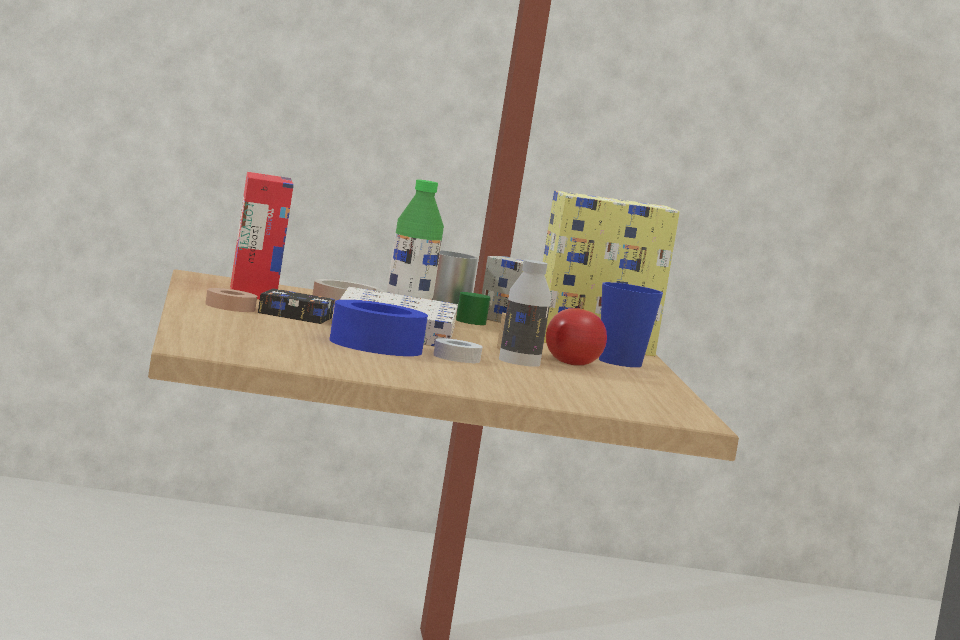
The picture puts the spot at pixel x=296, y=176 at a depth of 6.01 m.
Out of the spot at pixel x=525, y=247 and the bottle at x=417, y=245, the one further from the camera is the spot at pixel x=525, y=247.
Of the spot at pixel x=696, y=14 and the box at x=606, y=251, the one in front from the camera's view is the box at x=606, y=251.
The bottle at x=417, y=245 and the cylinder at x=473, y=308 sit about 0.14 m from each other.
In camera coordinates, the cylinder at x=473, y=308 has a depth of 3.58 m.
The estimated depth of the spot at pixel x=652, y=307 from the camera is 3.39 m.
The spot at pixel x=369, y=445 lies at roughly 6.11 m from the camera.
